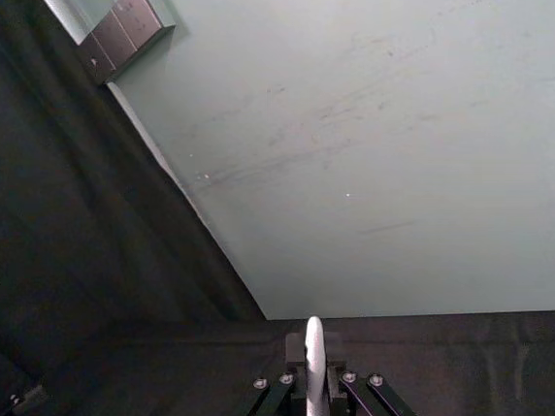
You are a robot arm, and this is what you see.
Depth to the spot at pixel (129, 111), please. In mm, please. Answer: 911 millimetres.
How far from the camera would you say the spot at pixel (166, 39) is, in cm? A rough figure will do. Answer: 76 centimetres.
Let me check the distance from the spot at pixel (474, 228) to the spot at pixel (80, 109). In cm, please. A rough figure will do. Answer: 86 centimetres.
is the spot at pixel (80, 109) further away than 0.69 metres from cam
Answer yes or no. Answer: Yes.
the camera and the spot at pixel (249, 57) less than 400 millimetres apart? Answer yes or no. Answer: No.
